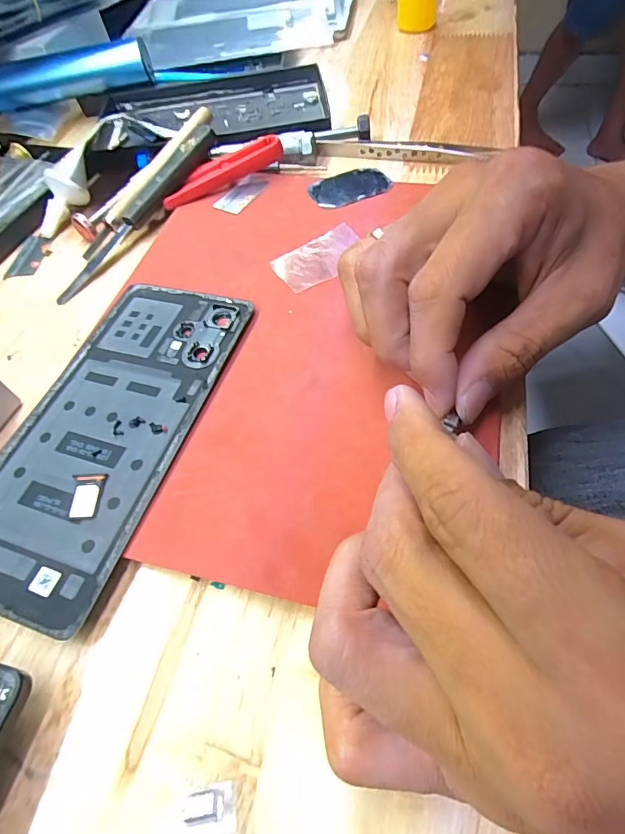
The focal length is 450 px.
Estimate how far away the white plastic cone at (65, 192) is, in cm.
28.2
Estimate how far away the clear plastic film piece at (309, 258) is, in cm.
24.0
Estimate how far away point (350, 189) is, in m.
0.275
